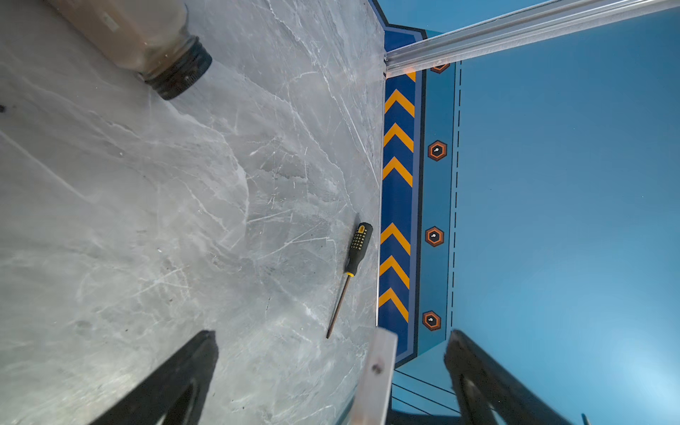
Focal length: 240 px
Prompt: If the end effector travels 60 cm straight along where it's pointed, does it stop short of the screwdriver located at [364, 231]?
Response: No

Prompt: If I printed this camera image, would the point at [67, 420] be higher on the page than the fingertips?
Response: No

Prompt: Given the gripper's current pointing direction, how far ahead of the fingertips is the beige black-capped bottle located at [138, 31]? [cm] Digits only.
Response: 8.7

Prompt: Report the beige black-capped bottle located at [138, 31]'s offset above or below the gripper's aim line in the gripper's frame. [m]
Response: up 0.109

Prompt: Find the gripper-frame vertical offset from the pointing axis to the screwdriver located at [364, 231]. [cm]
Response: down 13.8

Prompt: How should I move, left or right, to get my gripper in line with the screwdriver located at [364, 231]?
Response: right

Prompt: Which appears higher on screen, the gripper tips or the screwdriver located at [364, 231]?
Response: The screwdriver located at [364, 231]

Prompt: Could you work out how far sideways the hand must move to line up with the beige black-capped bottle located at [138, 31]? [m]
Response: left 0.097

